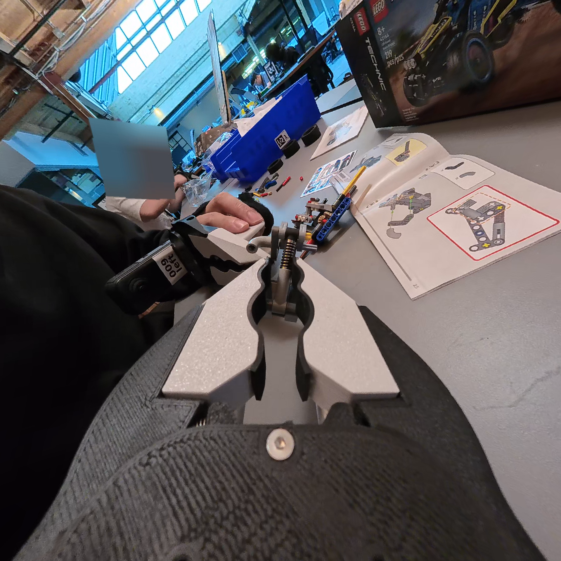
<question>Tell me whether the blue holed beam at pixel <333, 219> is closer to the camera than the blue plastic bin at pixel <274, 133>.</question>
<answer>yep</answer>
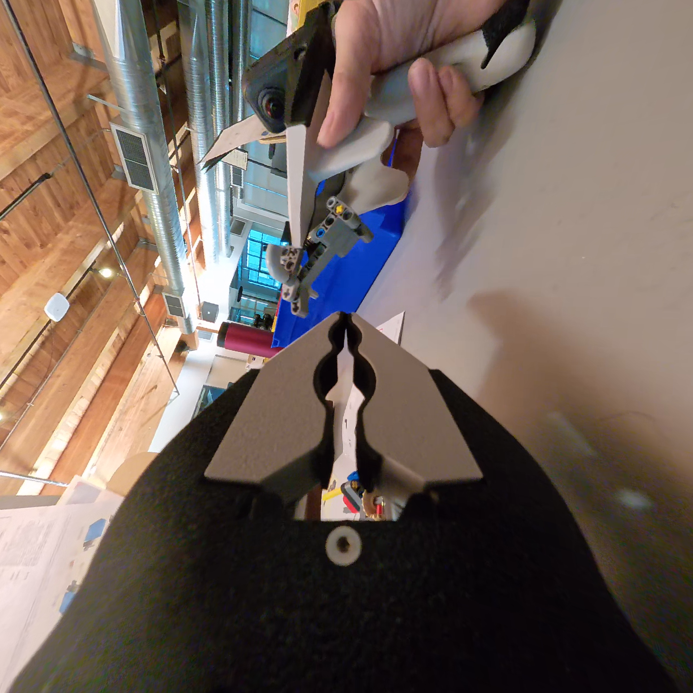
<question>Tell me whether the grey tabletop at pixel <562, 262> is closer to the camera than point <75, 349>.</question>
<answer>yep</answer>
